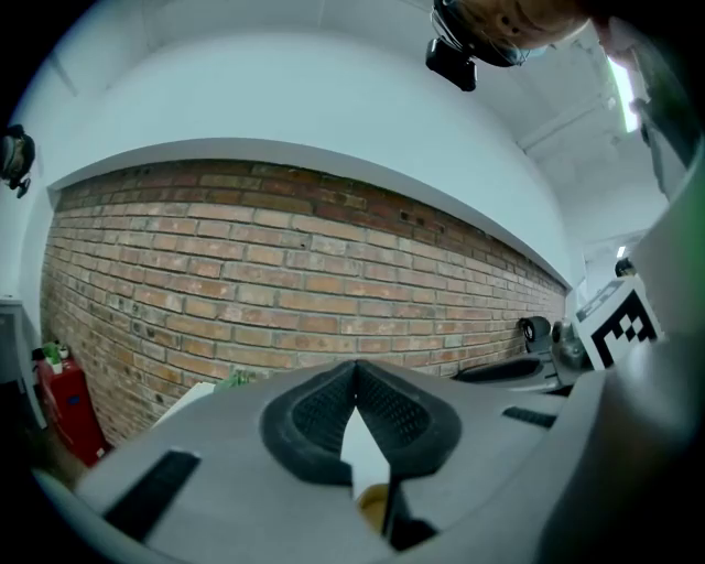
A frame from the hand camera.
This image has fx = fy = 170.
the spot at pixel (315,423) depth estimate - 61 millimetres
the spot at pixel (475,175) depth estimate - 541 millimetres
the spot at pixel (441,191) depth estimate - 464 millimetres
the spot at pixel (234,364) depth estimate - 379 millimetres
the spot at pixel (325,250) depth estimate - 482 millimetres
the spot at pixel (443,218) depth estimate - 631 millimetres
